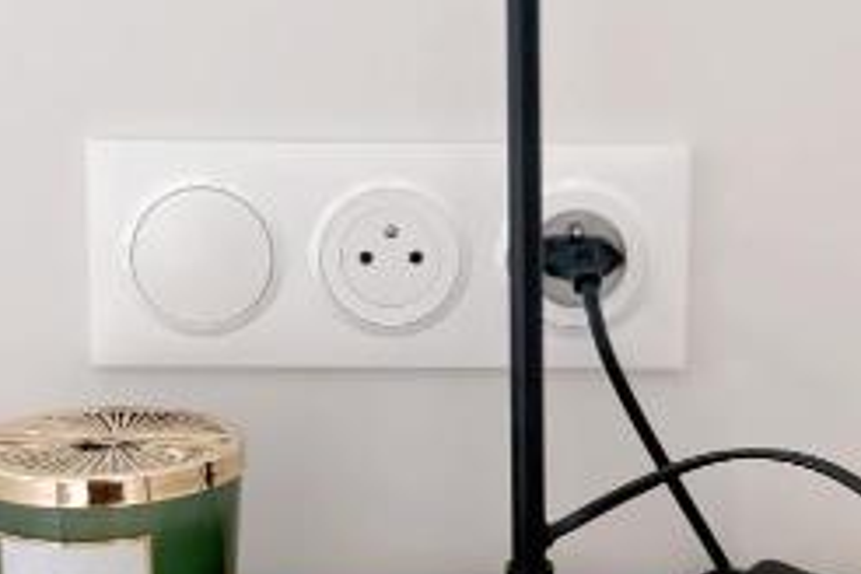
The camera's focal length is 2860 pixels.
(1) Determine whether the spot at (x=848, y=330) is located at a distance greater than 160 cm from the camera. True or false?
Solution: False.
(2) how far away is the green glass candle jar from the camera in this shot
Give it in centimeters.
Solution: 95.2 cm.
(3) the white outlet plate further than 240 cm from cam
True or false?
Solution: False.
